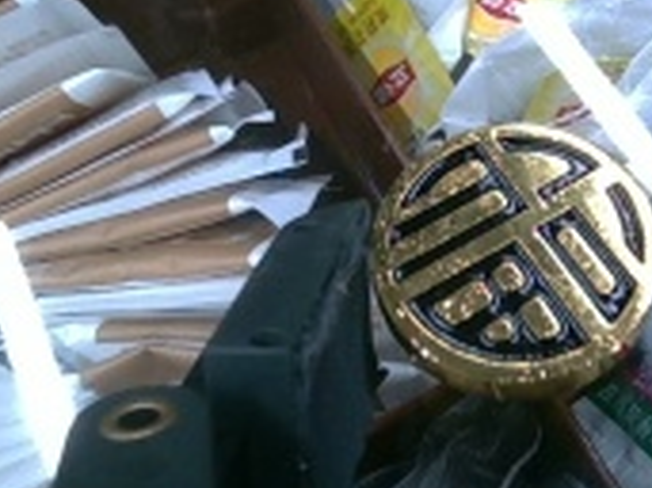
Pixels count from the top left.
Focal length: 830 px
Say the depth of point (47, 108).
Close to 167mm.
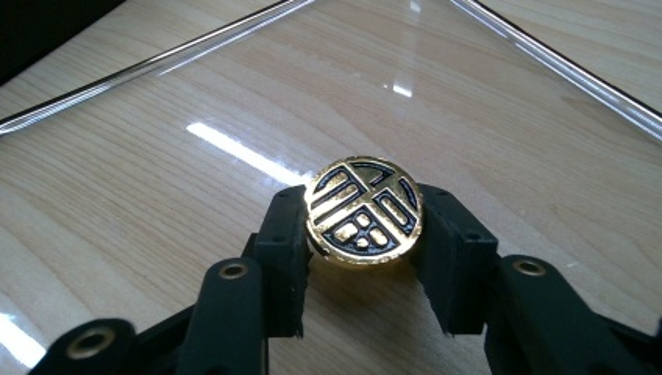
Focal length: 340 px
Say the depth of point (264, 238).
Close to 73mm.
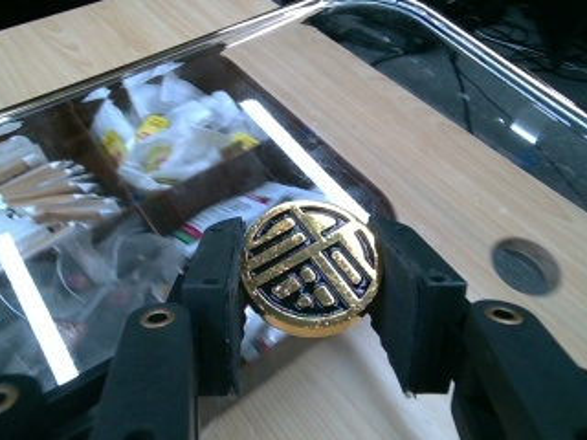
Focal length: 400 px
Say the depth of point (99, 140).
Close to 296mm.
